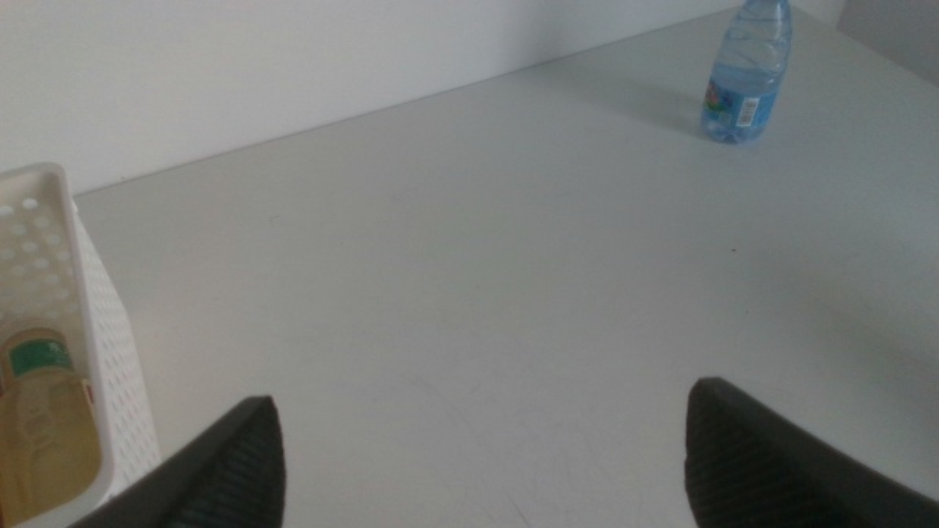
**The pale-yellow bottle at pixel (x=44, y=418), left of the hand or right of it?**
left

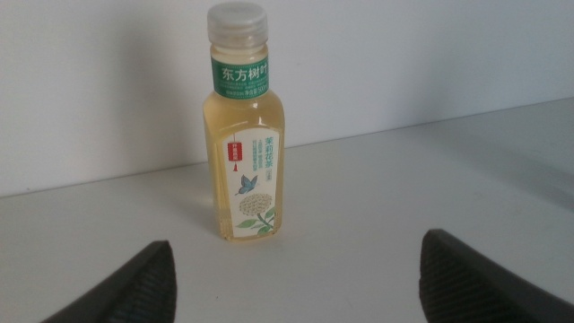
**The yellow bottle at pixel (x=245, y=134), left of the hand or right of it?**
left

